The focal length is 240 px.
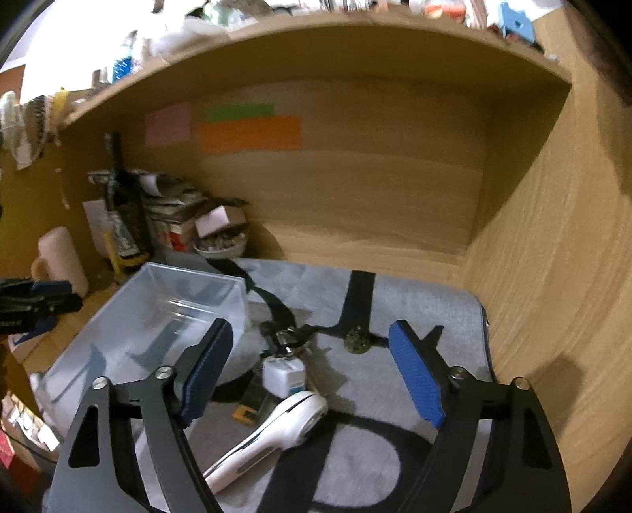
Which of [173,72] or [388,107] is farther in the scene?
[388,107]

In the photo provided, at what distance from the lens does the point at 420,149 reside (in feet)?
1.099

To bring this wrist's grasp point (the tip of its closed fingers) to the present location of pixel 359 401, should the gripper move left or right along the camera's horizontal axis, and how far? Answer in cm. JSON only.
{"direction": "right", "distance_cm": 5.2}

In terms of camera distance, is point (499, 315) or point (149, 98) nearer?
point (499, 315)

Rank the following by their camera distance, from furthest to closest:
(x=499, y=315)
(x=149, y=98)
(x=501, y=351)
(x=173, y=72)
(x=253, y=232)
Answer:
1. (x=253, y=232)
2. (x=149, y=98)
3. (x=499, y=315)
4. (x=501, y=351)
5. (x=173, y=72)

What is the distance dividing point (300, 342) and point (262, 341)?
0.051 meters

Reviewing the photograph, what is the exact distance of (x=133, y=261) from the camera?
0.360 m

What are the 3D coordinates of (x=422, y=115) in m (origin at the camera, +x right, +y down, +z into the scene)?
(0.180, -0.232, 0.305)

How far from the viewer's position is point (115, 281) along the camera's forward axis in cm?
39.9

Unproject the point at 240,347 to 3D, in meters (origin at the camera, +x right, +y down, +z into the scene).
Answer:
(-0.086, 0.107, 0.285)

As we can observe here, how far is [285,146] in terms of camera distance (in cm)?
39.2

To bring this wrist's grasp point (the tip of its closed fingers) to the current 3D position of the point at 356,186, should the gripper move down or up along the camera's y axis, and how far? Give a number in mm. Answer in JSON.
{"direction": "up", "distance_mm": 165}

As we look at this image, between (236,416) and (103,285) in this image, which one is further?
(103,285)

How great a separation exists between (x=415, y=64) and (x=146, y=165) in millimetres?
597

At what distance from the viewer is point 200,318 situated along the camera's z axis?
318 mm

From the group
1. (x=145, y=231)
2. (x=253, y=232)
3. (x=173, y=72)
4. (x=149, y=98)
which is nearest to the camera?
(x=173, y=72)

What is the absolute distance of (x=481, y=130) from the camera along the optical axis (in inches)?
11.06

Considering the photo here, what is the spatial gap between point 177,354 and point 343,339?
215 millimetres

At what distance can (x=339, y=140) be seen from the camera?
0.365 meters

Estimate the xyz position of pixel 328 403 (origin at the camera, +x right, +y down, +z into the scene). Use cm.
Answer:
(2.0, 14.7, 22.1)

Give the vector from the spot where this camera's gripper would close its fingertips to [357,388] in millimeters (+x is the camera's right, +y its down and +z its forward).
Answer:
(51, 101, 107)

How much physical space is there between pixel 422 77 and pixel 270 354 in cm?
42.1

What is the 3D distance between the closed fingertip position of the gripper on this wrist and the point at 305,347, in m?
0.164

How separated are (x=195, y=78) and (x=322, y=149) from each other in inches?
9.31

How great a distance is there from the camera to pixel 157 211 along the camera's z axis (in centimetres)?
37.6

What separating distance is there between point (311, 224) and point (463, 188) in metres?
0.288

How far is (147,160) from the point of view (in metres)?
0.465
